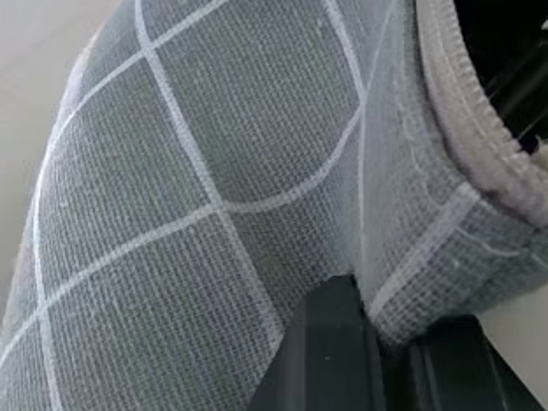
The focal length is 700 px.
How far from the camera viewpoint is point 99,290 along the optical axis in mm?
111

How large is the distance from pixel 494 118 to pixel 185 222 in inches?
2.33

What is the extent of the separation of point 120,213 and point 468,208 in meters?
0.069

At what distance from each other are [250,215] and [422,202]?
1.86 inches

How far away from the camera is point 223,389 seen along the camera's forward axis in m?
0.096

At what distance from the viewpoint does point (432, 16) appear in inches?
3.26

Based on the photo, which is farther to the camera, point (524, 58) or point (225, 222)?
point (524, 58)

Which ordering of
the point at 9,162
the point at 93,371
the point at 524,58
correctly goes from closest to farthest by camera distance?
1. the point at 93,371
2. the point at 524,58
3. the point at 9,162

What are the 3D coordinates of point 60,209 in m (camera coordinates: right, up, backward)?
(-0.038, -0.001, -0.126)

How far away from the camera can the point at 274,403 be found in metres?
0.066

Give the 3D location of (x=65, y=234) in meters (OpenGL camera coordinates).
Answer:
(-0.036, -0.005, -0.122)

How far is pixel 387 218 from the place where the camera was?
75mm

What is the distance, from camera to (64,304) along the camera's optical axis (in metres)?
0.113

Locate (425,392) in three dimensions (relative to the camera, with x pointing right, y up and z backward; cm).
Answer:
(1.5, -1.8, -6.5)

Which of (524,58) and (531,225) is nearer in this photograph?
(531,225)

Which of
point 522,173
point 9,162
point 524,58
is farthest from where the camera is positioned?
point 9,162

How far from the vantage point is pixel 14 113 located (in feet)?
0.852

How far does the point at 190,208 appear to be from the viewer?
0.116 metres

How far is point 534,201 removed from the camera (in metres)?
0.064

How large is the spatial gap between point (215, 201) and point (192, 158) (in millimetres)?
10

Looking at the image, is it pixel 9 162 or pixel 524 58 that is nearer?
pixel 524 58

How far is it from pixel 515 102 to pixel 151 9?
2.93 inches
